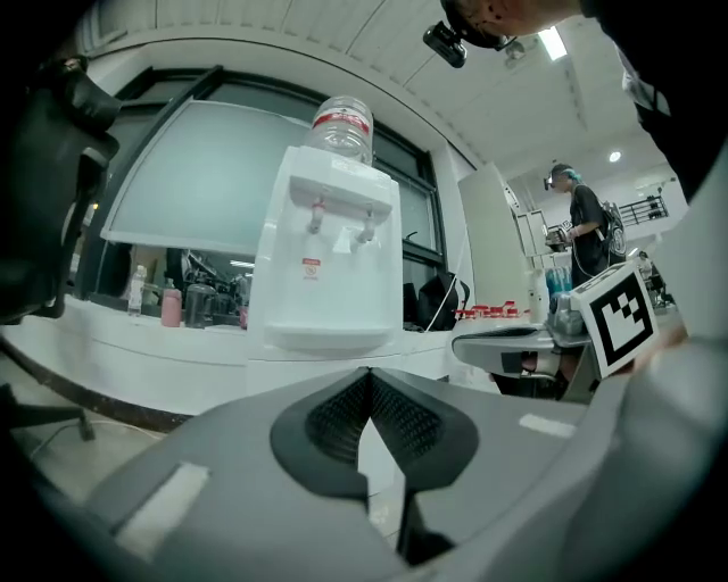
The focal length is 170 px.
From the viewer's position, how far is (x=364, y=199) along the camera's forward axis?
358 mm

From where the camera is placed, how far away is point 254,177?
32.33 inches

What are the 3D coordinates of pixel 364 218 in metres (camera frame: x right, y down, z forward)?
(-0.003, -0.160, 0.381)

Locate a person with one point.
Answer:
(586, 233)

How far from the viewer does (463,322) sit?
2.985 ft

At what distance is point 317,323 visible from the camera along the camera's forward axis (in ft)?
1.003

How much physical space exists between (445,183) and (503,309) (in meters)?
1.555

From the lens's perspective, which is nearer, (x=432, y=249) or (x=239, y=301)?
(x=239, y=301)

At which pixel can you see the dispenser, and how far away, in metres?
[331,263], 0.336 metres

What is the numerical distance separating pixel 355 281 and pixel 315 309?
0.326ft

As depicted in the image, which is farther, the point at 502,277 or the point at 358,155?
the point at 502,277

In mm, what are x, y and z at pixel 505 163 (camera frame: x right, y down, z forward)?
(2137, -1914, 1831)

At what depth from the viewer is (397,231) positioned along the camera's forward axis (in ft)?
1.273

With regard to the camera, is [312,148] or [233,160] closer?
[312,148]

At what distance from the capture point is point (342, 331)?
0.272 m

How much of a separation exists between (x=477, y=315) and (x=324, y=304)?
88.4cm

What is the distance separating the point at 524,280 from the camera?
97.1cm

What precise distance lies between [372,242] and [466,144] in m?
2.744

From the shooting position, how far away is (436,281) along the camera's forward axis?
3.694 feet
